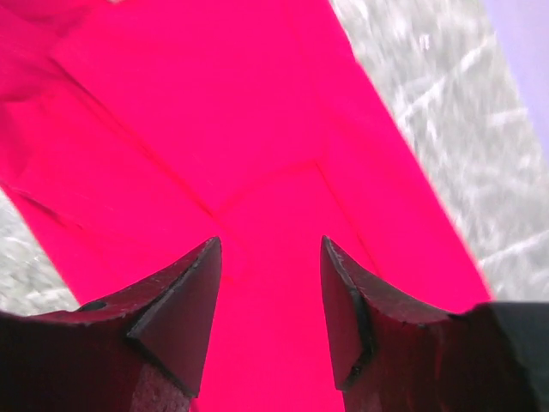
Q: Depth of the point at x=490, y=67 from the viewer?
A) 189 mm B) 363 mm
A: B)
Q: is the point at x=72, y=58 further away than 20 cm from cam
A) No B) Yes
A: B)
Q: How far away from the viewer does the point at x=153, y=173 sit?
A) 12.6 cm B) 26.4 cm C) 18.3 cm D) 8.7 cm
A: B)
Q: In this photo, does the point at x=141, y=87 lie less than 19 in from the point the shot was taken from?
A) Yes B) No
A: A)
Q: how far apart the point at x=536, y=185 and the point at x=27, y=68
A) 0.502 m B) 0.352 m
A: A)
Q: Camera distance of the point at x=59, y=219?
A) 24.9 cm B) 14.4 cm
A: A)
